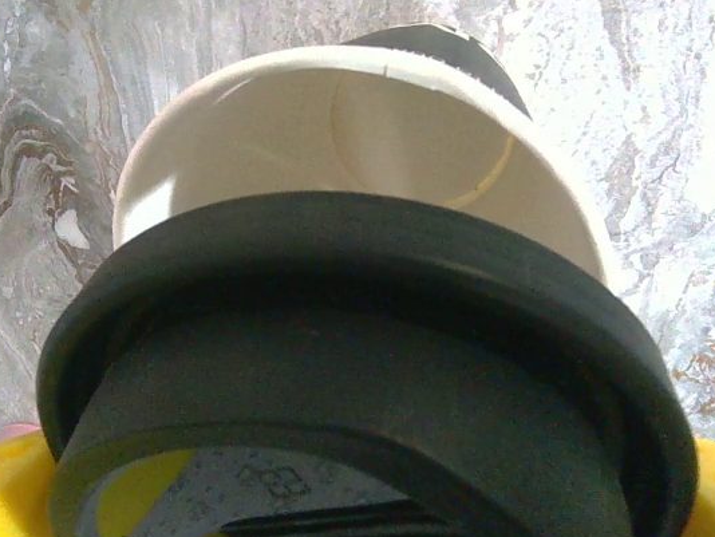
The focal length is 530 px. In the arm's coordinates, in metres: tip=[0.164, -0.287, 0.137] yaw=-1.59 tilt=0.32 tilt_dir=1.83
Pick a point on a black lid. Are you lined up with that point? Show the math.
Black lid: at (351, 308)
Going straight down, the gripper lands at: (339, 453)
Offset right in the picture: about 0.007 m
Offset up in the picture: about 0.043 m
Picture right, in the arm's axes = (cos(yaw), sin(yaw)) = (cos(-1.59), sin(-1.59)) = (-0.019, -1.000)
Picture up, in the arm's axes = (-sin(yaw), cos(yaw)) = (1.000, -0.019)
Move = offset right * picture right + offset up * picture up = 0.007 * (-0.019, -1.000) + 0.043 * (1.000, -0.019) = (0.043, -0.008) m
New position = tip + move = (0.164, -0.287) + (0.043, -0.008) = (0.207, -0.295) m
Distance to move = sqrt(0.043^2 + (-0.008)^2) = 0.044 m
Lined up (within 0.02 m)? 0.044 >= 0.02, so no
